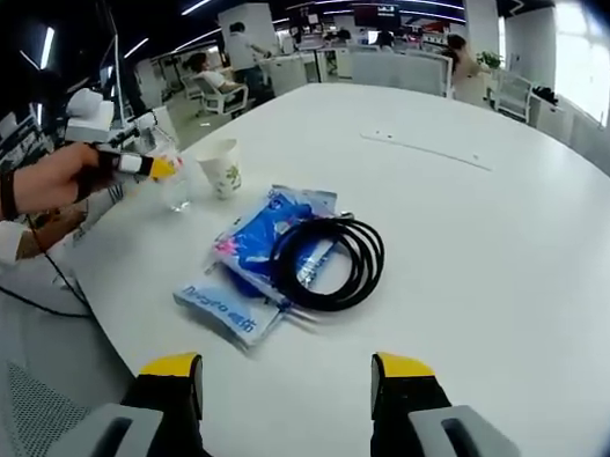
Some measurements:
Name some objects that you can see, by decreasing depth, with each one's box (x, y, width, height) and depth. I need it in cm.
white office chair: [192, 75, 56, 40]; 226.4 cm
white office chair: [352, 52, 98, 44]; 73.1 cm
clear plastic bottle: [162, 154, 29, 58]; 36.3 cm
white paper cup: [194, 139, 48, 60]; 33.0 cm
blue plastic package: [213, 186, 123, 118]; 27.4 cm
black coiled cable: [271, 218, 113, 93]; 24.7 cm

